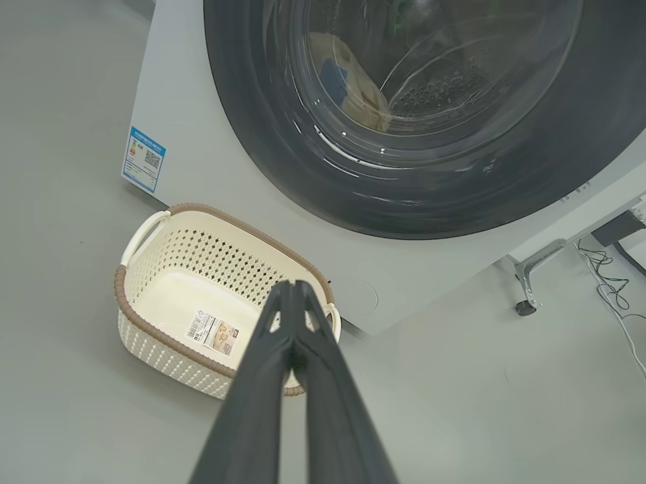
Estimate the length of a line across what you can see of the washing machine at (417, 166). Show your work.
True size ≈ 74.2 cm
Edges: (122, 166), (635, 166)
Size in the image = 635 − 122 = 513 px
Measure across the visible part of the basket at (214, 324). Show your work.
True size ≈ 24.6 cm
Edges: (183, 383), (264, 234)
Size in the image = √((264 − 183)² + (383 − 234)²) = 170 px
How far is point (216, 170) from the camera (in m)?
0.552
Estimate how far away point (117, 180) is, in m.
0.655
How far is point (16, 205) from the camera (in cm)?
53.0
